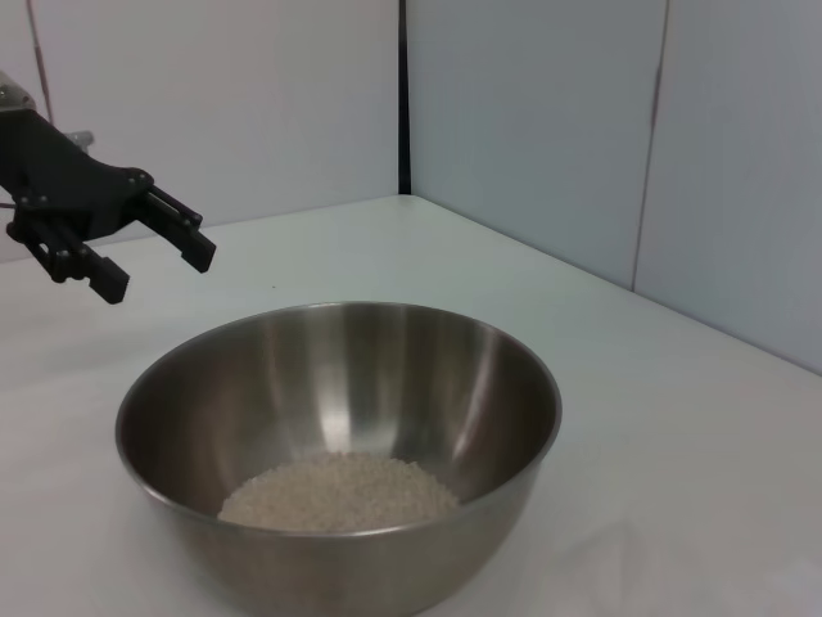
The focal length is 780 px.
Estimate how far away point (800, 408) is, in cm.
55.8
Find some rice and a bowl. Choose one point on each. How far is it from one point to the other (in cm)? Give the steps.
Rice: at (326, 494), depth ≈ 46.4 cm
Bowl: at (420, 384), depth ≈ 49.3 cm
Difference across the image ≈ 8.4 cm
Depth difference = 49.3 - 46.4 = 2.9 cm
Distance = √(difference across the image² + depth difference²) = √(8.4² + 2.9²) = 8.9 cm
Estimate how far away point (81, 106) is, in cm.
78.0
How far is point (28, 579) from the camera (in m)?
0.401
